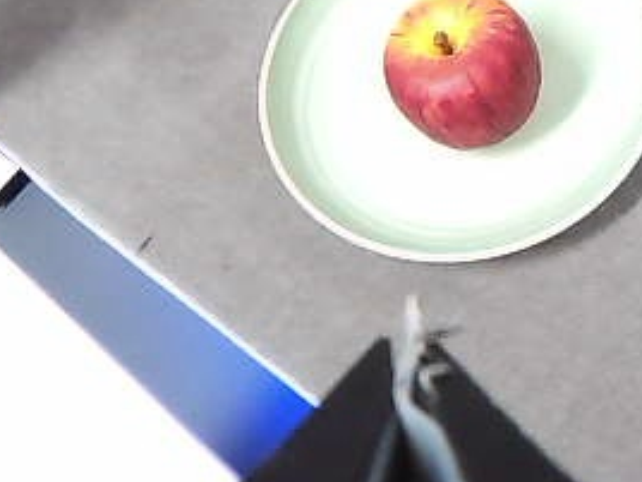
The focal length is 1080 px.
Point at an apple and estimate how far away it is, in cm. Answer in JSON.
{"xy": [463, 53], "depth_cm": 47.5}
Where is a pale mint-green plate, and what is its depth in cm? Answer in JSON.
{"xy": [408, 197], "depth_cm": 52.0}
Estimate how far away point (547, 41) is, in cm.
54.8
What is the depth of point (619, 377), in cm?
47.0
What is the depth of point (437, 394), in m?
0.111
